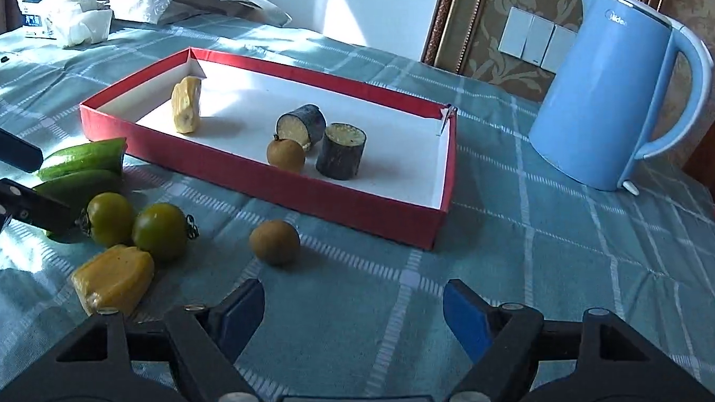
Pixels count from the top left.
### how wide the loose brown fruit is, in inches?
Something like 1.2 inches.

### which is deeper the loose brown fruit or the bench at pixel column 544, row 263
That would be the bench.

